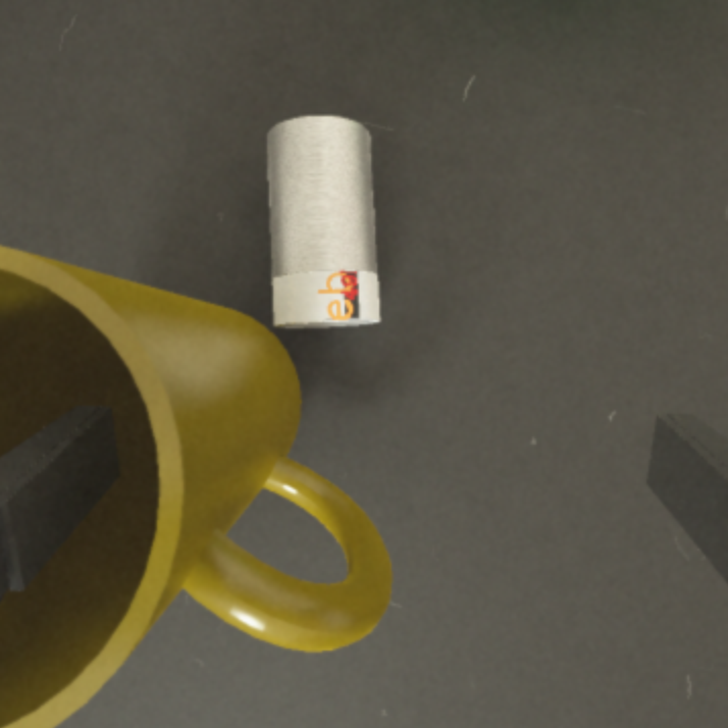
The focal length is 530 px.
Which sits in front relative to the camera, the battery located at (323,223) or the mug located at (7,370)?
The mug.
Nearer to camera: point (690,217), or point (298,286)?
Point (298,286).
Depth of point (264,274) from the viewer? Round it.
18 centimetres.
